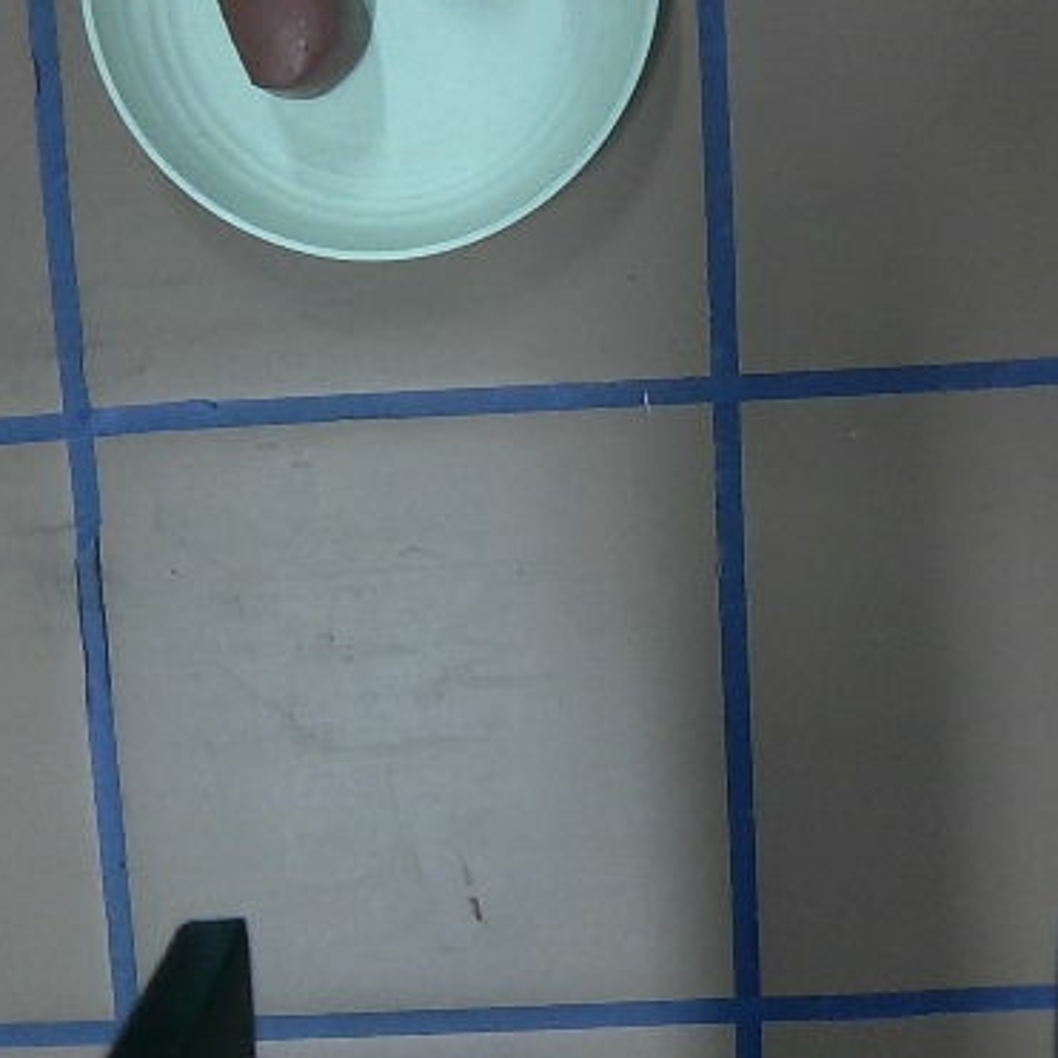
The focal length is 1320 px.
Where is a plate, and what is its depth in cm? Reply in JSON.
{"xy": [483, 101], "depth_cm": 47.4}
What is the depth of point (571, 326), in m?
0.486
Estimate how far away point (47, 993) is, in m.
0.516
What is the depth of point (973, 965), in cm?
50.5
